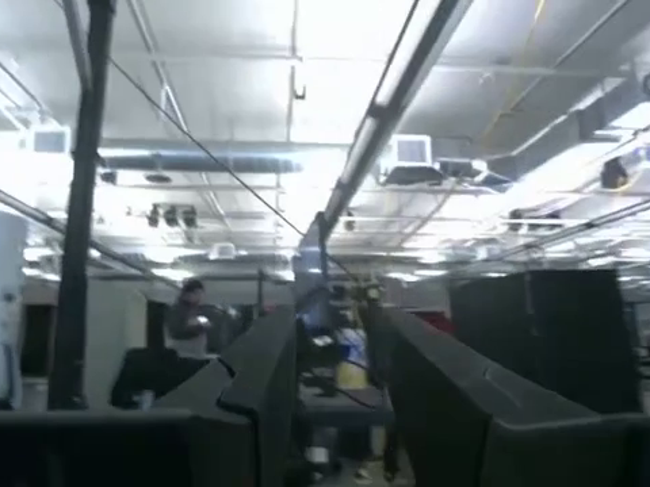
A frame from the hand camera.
Q1. Compute the depth of the spot at pixel [492, 57] in camera coordinates. A rough figure will do. Answer in a sentence.
A1. Relative to the camera, the spot at pixel [492, 57] sits at a depth of 2.9 m.

Q2. Is the spot at pixel [56, 388] less than 0.29 m out from the lens? (yes/no)
A2. No.

Q3. Quick one: depth of the spot at pixel [260, 287]? A rough figure will do. Answer in a sentence.
A3. As far as I can tell, the spot at pixel [260, 287] is 4.7 m from the camera.

Q4. What's the camera depth reading for the spot at pixel [551, 211]? A rough figure will do. Answer in a sentence.
A4. From the lens, the spot at pixel [551, 211] is about 4.8 m away.

Q5. Depth of the spot at pixel [174, 81] from the viewer? A rough figure will do. Answer in a sentence.
A5. In camera coordinates, the spot at pixel [174, 81] has a depth of 2.8 m.

